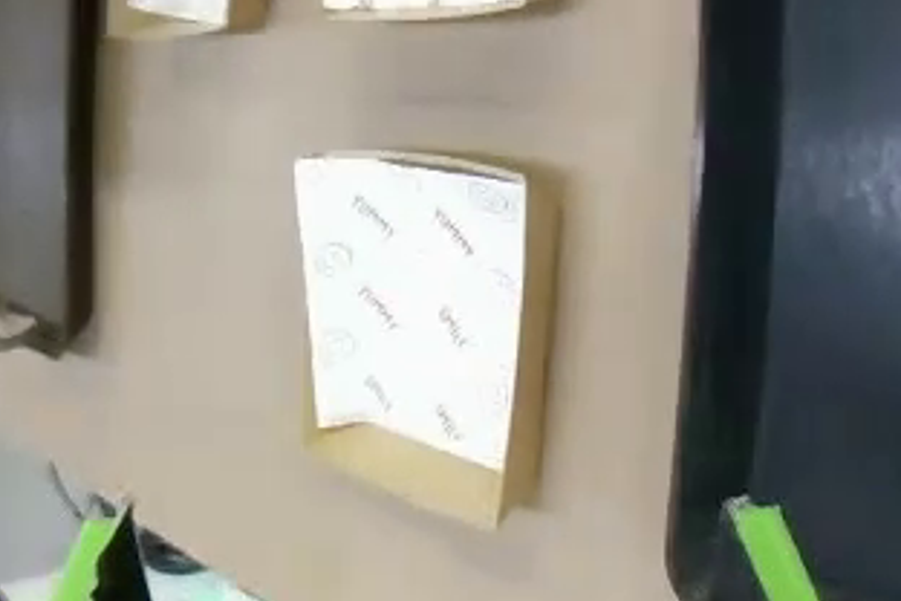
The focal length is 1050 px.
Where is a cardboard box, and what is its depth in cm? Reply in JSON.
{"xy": [425, 249], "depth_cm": 46.1}
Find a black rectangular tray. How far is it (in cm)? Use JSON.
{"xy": [15, 270], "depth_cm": 80.6}
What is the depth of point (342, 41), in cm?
50.1
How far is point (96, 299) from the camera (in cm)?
70.7
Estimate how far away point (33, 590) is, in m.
0.842
